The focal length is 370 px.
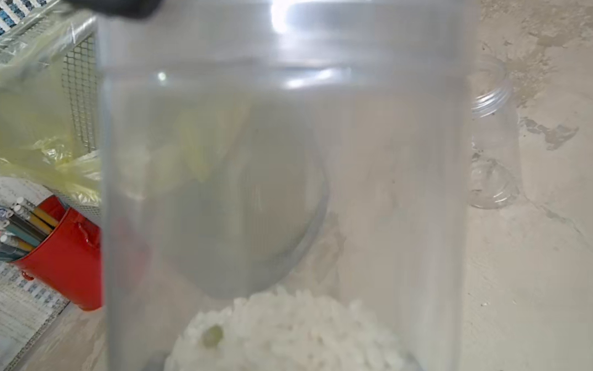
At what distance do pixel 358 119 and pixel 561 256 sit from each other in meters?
0.302

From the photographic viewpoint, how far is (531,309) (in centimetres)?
28.2

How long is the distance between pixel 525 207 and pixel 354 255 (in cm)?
31.3

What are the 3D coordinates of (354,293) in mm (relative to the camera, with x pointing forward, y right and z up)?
(67, 10, -17)

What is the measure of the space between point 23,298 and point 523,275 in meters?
0.572

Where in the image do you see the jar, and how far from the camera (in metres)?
(278, 153), 0.059 metres

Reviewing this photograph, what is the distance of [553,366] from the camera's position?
10.26 inches

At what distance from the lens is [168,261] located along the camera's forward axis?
0.206 feet

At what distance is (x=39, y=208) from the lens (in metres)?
0.422

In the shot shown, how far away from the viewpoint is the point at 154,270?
0.063 m

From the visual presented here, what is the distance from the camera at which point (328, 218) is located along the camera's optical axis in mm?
63

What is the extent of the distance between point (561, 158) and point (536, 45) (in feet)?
0.507

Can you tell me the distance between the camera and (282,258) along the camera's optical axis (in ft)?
0.210

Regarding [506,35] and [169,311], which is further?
[506,35]

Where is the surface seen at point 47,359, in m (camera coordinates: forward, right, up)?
(0.462, -0.295, -0.189)

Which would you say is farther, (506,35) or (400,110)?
(506,35)

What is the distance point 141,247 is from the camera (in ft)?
0.203

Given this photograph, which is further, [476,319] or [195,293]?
[476,319]
